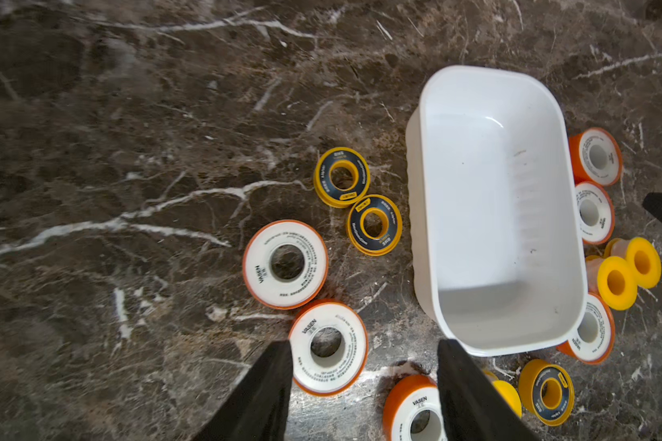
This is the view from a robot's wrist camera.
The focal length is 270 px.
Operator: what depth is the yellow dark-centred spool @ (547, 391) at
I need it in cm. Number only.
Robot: 30.2
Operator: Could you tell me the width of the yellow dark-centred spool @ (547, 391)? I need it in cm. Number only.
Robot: 6.3
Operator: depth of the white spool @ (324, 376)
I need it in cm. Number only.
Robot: 23.2
